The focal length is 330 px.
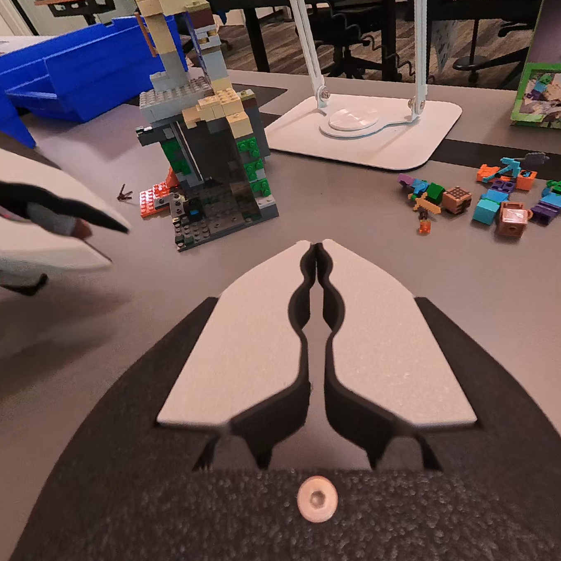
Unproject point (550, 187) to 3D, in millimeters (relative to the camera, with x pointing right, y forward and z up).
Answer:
(212, 233, 73)

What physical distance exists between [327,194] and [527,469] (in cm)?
29.1

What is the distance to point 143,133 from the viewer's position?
0.327m

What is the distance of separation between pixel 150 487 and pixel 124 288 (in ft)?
0.854

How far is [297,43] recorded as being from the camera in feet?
11.678

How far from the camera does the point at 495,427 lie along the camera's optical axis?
60 millimetres

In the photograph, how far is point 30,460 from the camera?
211 millimetres

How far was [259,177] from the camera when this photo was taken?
0.977 feet

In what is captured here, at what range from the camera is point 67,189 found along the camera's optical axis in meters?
0.233

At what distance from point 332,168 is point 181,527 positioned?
1.132 ft

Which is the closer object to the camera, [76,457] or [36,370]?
[76,457]

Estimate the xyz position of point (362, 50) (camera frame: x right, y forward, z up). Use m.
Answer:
(0.705, 2.633, 1.933)

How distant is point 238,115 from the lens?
267 mm

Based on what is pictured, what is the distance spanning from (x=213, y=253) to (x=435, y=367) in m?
0.248

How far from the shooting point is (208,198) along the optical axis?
0.350 m

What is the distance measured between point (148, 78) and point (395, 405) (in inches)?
31.58

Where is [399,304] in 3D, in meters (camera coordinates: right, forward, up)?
(0.034, 0.090, -0.006)

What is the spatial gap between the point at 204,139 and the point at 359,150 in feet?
0.539

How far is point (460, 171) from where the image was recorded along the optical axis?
0.969 ft
